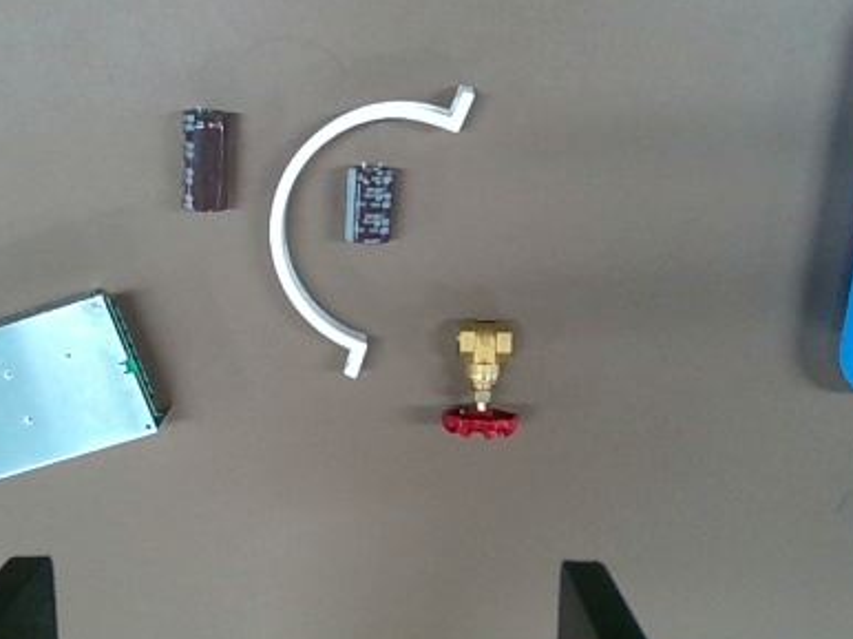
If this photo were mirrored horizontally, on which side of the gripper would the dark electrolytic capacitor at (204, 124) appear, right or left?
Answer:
right
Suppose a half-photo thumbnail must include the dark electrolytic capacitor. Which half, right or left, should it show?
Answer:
left
